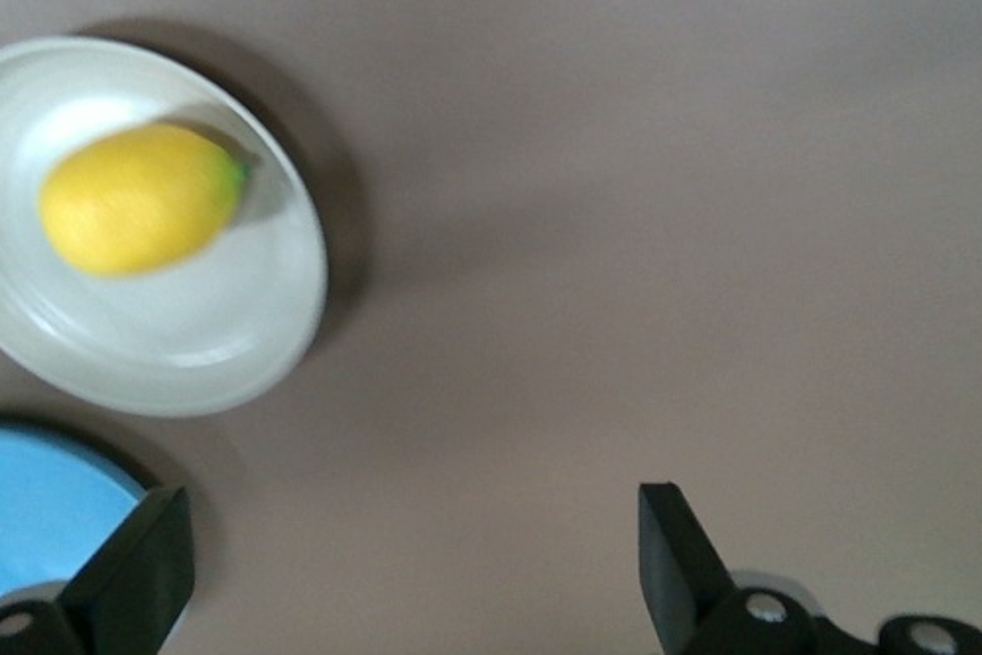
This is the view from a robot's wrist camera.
**Okay, and how long is the lemon? Use a full sentence.**
Measured end to end, the lemon is approximately 0.085 meters.

